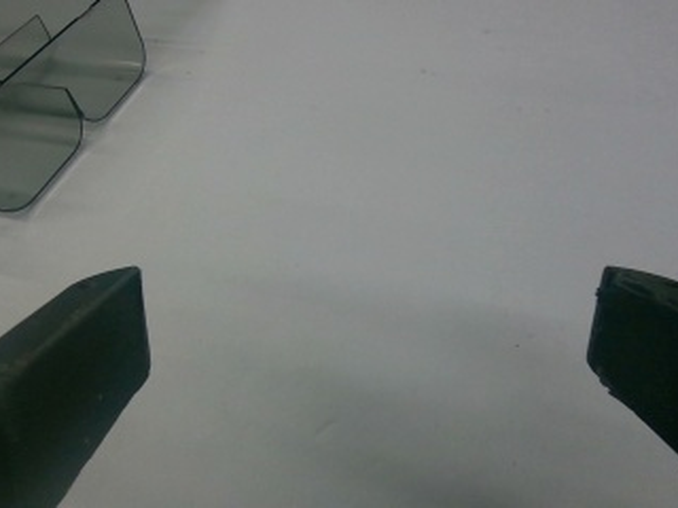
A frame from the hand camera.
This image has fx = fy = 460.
is the spot at (327, 263) further away than 30 cm from cam no
How much distance lies between the spot at (327, 263) and the spot at (659, 269), point to point? No need to be exact. 11 cm
depth check: the spot at (174, 291) beyond the spot at (284, 24)? no
Looking at this photo, what's the depth of the spot at (350, 303)? No need to be exact. 16 cm
What's the range from the camera to the spot at (655, 204)? No need to be exact. 17 cm
For this image, is the spot at (659, 269) less than 10 cm away from the camera? no
